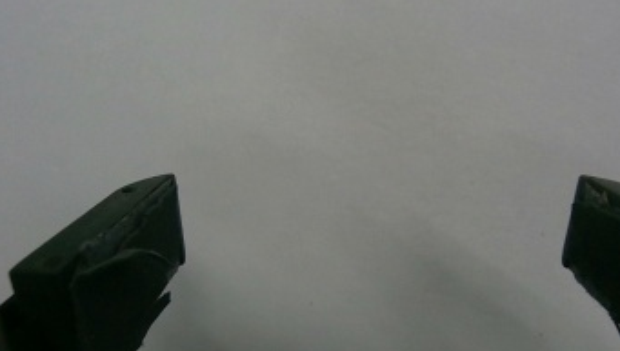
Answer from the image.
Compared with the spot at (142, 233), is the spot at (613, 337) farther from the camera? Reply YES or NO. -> YES
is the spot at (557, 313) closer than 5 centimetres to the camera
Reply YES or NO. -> NO
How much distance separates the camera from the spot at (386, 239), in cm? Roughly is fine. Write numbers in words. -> fourteen centimetres
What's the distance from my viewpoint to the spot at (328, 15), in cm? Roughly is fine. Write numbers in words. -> seventeen centimetres
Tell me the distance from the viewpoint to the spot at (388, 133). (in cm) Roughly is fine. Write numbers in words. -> fifteen centimetres
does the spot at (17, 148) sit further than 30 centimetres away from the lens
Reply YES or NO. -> NO
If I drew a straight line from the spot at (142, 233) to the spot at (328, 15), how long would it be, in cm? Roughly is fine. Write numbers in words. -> thirteen centimetres
